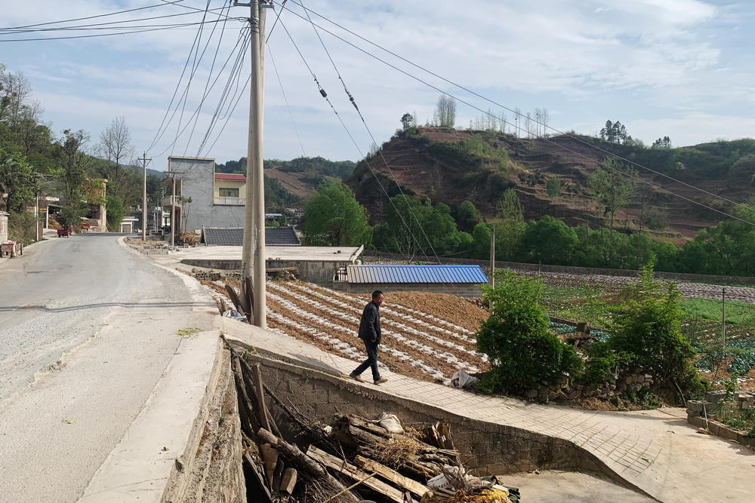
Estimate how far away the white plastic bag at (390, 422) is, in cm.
638.3
